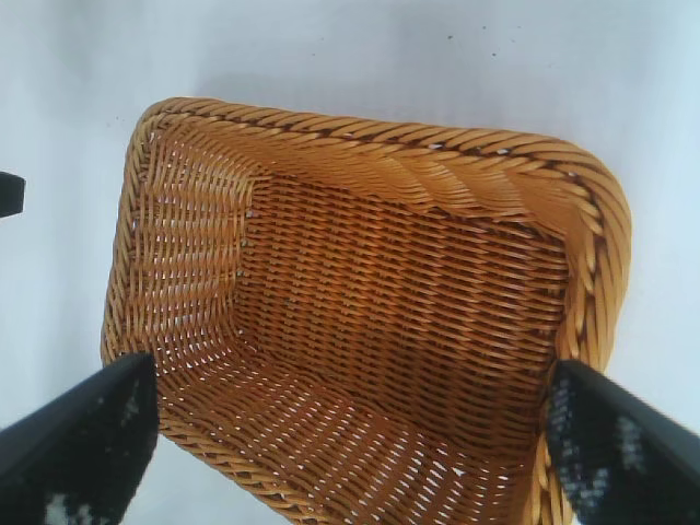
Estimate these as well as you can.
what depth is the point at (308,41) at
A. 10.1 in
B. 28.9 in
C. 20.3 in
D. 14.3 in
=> D
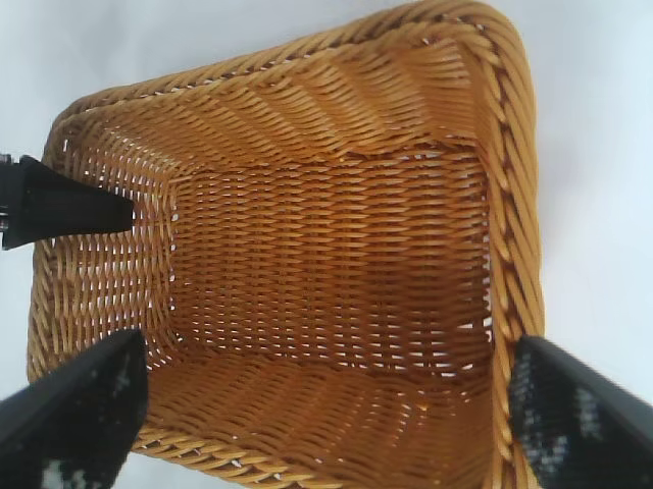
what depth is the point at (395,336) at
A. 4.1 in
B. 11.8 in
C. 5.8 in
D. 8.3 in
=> B
